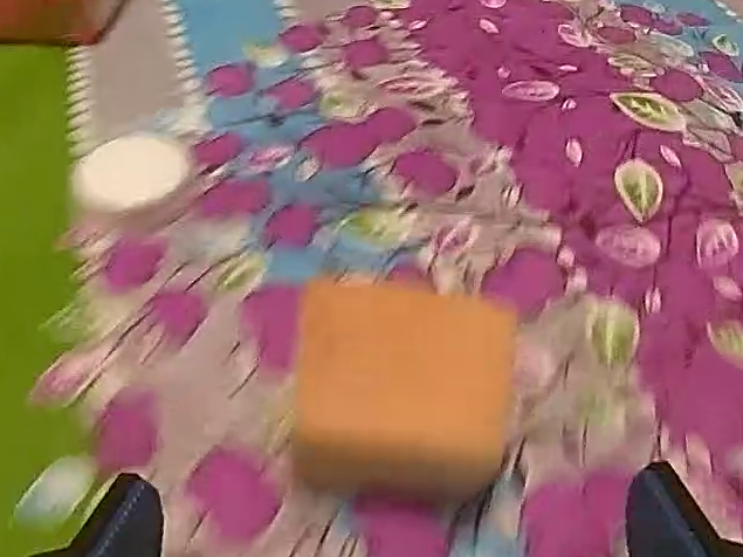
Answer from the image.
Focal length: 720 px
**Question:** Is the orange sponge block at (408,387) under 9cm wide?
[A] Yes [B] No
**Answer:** A

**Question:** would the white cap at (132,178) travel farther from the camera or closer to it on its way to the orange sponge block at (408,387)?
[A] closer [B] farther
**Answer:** A

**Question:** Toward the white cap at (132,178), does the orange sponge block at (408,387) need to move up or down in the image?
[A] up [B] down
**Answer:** A

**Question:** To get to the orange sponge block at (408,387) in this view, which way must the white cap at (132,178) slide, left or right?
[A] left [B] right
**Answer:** B

